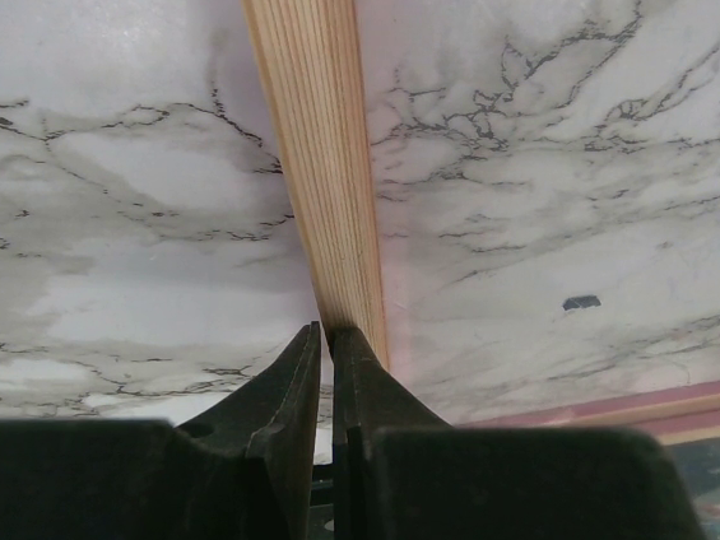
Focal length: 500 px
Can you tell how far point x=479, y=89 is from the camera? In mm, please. Somewhere near 118 mm.
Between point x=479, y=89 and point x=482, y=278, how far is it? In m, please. That's roughly 0.069 m.
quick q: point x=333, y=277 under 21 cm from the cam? yes
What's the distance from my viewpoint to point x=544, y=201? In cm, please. Close to 14.7 cm.
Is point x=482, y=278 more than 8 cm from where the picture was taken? yes
